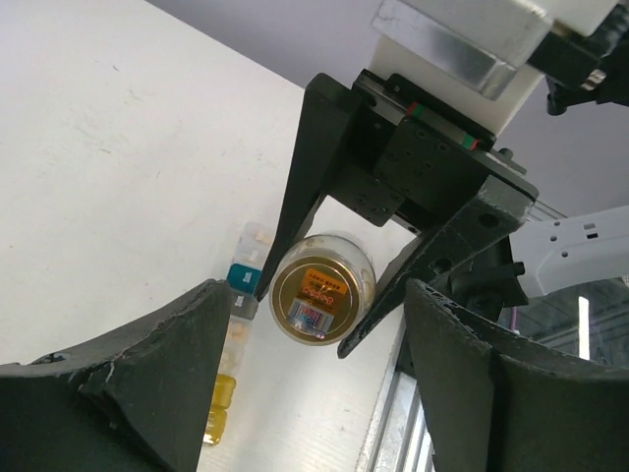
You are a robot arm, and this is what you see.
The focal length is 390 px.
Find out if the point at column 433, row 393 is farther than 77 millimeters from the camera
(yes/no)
Yes.
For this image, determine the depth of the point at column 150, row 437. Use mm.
80 millimeters.
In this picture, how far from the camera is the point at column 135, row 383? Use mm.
73 millimeters.
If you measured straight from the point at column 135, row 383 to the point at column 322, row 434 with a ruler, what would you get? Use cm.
34.8 centimeters.
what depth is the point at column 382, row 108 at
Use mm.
161 millimeters.
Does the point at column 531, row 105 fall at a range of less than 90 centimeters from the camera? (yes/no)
Yes.
